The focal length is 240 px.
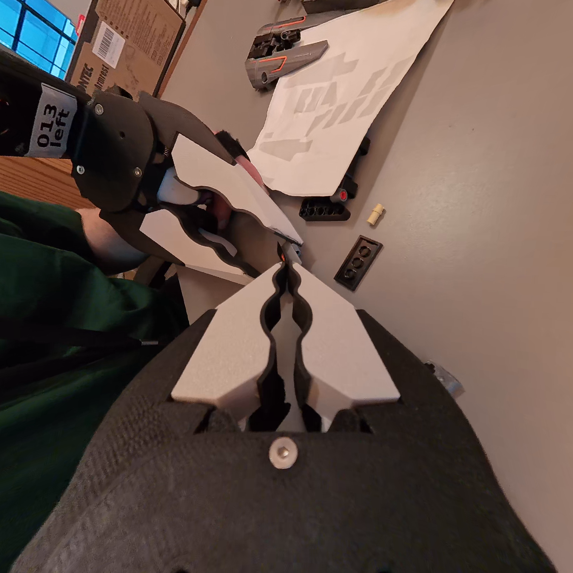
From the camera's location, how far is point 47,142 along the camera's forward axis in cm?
13.9

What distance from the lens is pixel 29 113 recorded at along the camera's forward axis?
120 millimetres

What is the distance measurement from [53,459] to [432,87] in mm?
342

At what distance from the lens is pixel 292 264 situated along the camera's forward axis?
128mm

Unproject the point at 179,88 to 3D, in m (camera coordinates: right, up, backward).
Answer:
(-0.220, 0.409, -0.497)

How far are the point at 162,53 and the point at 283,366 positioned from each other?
756 millimetres

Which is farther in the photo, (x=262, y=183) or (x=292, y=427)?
(x=262, y=183)

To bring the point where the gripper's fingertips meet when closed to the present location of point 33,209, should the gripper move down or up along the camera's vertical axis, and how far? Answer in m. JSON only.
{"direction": "up", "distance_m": 0.077}

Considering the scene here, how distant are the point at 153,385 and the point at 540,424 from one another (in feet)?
0.437

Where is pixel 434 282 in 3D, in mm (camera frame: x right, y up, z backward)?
(74, 2, -120)

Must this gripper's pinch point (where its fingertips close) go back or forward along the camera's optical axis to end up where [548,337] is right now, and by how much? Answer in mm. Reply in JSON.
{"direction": "back", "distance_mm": 61}

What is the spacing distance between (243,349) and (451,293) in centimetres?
10.1

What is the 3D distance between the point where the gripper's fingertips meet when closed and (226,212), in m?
0.112

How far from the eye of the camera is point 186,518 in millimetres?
41

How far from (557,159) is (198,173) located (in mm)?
180

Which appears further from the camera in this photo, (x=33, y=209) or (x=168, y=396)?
(x=33, y=209)

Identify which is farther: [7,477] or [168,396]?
[7,477]

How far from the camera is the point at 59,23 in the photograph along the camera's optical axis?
3857 mm

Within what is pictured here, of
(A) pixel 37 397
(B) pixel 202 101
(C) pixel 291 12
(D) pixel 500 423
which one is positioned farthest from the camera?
(B) pixel 202 101

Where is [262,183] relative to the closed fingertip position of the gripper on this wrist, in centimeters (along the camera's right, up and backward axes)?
(-2.0, 7.1, -4.8)

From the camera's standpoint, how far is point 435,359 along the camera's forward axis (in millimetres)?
113

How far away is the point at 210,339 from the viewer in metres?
0.081

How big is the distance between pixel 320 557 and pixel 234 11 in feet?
1.999

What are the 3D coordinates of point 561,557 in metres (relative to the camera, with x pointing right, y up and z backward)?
(0.090, -0.088, -0.078)

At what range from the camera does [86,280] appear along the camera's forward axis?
258 millimetres

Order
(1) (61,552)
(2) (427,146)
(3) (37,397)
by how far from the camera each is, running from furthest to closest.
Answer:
(3) (37,397) → (2) (427,146) → (1) (61,552)

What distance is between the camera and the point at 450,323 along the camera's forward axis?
0.112 m
